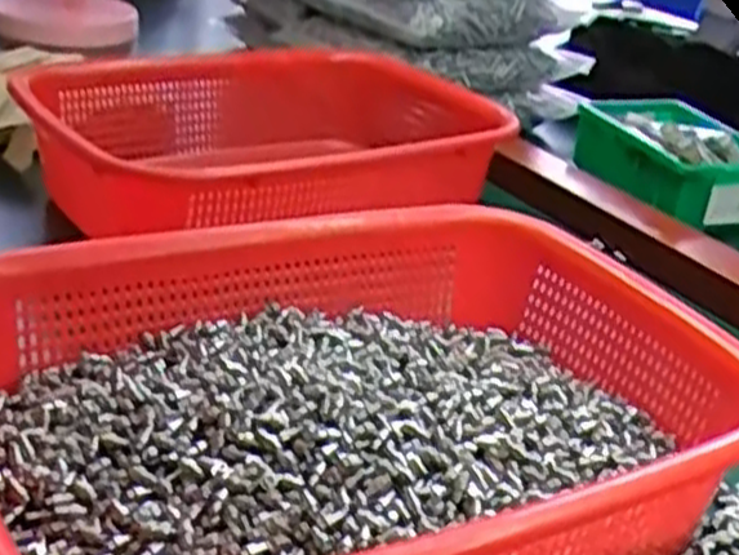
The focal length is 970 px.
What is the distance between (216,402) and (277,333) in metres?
0.065

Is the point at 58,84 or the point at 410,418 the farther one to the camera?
the point at 58,84

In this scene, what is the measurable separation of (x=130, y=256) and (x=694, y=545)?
255 mm

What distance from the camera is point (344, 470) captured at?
33.3 cm

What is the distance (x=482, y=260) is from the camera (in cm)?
48.3

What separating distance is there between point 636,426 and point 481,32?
1.487ft

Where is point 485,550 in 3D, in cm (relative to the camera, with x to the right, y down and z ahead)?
(3.1, 7.4, 26.3)

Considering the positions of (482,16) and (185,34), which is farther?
(185,34)

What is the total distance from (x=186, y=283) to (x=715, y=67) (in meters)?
0.699

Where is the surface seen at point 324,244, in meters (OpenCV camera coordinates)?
(-0.021, -0.015, 0.450)

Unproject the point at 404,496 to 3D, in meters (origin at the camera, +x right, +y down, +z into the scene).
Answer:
(0.012, 0.075, 0.331)

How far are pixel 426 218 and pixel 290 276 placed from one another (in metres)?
0.075

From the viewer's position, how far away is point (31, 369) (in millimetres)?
387

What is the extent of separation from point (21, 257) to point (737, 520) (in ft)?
1.003

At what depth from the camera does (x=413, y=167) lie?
58.6cm

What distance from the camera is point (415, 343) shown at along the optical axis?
0.433 meters

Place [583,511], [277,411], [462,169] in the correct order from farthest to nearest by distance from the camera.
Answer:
[462,169] > [277,411] > [583,511]

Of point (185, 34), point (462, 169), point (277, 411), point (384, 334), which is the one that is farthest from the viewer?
point (185, 34)

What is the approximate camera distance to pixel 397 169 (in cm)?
57.8

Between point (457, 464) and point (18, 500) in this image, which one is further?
point (457, 464)

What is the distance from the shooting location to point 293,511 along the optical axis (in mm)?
316

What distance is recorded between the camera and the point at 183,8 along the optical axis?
4.800 feet

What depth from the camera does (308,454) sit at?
33.5 cm
